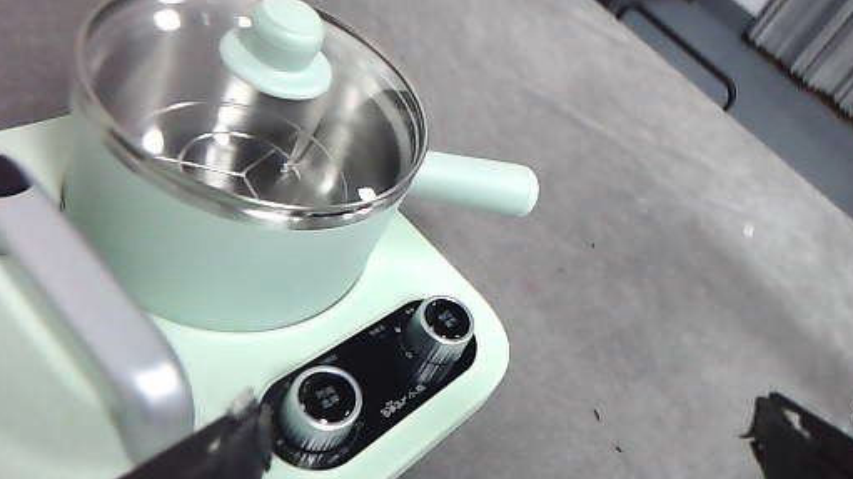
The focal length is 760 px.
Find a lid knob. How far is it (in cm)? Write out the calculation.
Location: (272, 54)
Opposite edges: (253, 84), (319, 18)
Span in the image = √((319 - 253)² + (84 - 18)²) = 93 px
Actual span ≈ 4.2 cm
Depth = focal length · actual span / span in the image = 760 · 4.2 / 93 = 34.3 cm
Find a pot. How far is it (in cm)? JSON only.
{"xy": [251, 206], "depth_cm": 30.6}
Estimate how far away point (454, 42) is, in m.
0.747
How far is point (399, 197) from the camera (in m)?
0.364
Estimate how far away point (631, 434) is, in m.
0.515
